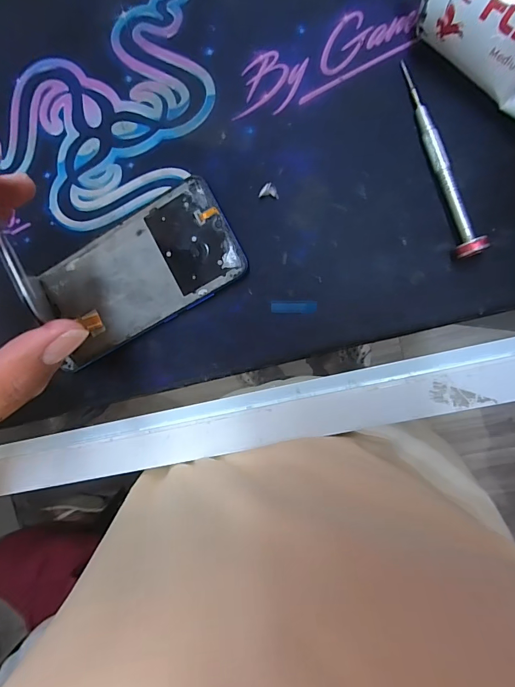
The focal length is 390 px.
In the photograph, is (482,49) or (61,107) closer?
(482,49)

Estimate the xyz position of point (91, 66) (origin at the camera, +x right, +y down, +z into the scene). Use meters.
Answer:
(-0.114, -0.190, 0.265)

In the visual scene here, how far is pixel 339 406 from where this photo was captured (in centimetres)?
25.8

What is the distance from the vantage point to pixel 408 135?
23.7cm

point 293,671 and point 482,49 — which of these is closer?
point 293,671

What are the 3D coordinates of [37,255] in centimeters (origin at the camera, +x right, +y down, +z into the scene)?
(-15.9, -6.4, 27.9)

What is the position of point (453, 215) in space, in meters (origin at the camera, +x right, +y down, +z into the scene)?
(0.116, -0.076, 0.229)

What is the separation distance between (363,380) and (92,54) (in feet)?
0.946

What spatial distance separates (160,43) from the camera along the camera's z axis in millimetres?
255

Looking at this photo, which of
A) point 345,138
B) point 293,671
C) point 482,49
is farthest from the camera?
point 345,138

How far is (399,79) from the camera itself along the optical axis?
0.235m

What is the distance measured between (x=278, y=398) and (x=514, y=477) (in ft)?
4.493

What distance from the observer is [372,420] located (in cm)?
25.6

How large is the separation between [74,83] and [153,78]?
57 millimetres

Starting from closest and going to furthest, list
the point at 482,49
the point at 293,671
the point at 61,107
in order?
the point at 293,671, the point at 482,49, the point at 61,107

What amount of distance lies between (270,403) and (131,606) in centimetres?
13.8

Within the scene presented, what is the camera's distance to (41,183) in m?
0.275

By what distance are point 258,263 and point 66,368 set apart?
157mm

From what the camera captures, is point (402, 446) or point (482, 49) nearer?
point (482, 49)

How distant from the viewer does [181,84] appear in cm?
25.6

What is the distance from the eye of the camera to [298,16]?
241mm

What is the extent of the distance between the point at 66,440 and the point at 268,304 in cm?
18.7

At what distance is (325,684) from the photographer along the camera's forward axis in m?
0.125
